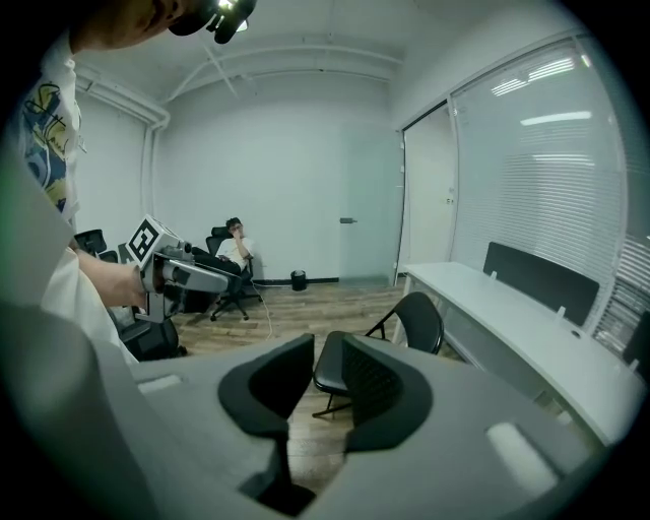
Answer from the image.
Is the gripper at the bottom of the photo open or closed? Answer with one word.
Open

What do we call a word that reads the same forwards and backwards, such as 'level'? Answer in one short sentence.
It is called a palindrome.

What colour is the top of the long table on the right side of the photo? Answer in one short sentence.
The tabletop is white.

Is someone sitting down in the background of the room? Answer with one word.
Yes

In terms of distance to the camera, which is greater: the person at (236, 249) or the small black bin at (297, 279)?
small black bin

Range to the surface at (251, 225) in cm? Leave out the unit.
203

